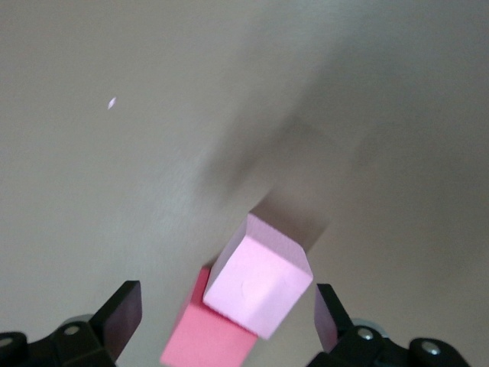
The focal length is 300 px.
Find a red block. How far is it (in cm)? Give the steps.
Location: (210, 337)
Opposite edges: (180, 313), (251, 347)
Size in pixels = sqrt((251 - 180)^2 + (347 - 313)^2) = 79 px
Physical size: about 6.1 cm
Distance = focal length * physical size / size in pixels = 300 * 6.1 / 79 = 23.2 cm
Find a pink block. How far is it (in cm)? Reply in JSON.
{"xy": [260, 275], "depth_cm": 21.7}
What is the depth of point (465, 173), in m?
0.253
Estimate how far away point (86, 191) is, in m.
0.269
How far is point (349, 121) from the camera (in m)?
0.248
